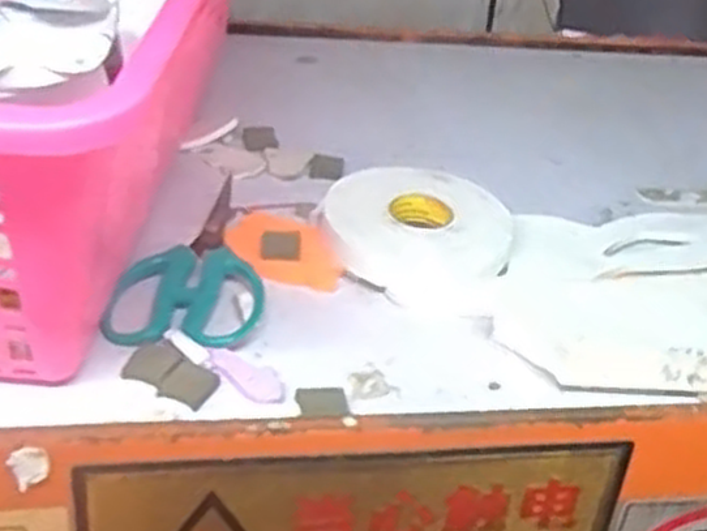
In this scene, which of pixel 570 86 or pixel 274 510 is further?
pixel 570 86

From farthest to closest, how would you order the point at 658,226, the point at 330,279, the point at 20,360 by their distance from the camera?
the point at 658,226
the point at 330,279
the point at 20,360

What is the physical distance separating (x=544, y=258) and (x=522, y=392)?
113 millimetres

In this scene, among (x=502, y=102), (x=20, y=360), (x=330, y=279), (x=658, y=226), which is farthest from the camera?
(x=502, y=102)

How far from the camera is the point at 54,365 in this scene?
1.628 feet

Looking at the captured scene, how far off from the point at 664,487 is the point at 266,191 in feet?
1.065

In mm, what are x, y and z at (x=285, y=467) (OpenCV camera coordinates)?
(-33, 98, 487)

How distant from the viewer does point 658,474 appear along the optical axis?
530 millimetres

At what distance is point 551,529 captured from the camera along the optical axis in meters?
0.539

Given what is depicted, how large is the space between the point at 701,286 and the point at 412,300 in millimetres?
174

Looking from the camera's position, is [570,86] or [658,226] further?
[570,86]

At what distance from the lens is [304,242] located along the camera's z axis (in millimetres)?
615

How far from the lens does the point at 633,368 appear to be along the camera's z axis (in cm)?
52.9

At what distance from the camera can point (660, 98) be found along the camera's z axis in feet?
2.906

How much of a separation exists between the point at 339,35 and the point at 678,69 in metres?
0.334

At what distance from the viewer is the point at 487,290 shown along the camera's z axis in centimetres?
58.8

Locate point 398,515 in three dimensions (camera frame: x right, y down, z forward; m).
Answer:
(0.023, 0.129, 0.516)

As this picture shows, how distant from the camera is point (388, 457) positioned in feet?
1.615

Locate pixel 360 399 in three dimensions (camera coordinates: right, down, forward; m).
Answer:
(0.004, 0.070, 0.517)

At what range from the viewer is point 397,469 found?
0.499 metres

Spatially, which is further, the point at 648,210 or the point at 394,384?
the point at 648,210

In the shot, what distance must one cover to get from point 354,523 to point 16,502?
16.4 cm

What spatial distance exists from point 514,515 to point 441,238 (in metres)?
0.177
